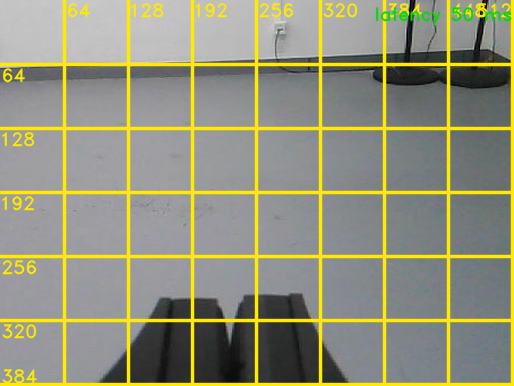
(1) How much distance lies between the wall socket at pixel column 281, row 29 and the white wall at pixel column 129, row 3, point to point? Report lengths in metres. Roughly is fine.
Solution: 1.0
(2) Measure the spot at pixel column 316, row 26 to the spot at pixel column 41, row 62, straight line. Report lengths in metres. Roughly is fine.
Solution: 1.8
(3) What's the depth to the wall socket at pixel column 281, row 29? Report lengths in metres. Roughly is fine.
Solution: 3.6
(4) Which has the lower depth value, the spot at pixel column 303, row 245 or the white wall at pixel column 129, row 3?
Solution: spot at pixel column 303, row 245
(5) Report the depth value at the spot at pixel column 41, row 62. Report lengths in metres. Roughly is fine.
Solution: 3.7
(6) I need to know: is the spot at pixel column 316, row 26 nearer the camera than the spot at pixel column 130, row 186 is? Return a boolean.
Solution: False
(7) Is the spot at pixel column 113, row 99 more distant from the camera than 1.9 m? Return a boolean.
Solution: True
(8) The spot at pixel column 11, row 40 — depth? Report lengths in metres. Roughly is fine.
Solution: 3.6
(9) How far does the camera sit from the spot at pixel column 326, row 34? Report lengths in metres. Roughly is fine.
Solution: 3.7
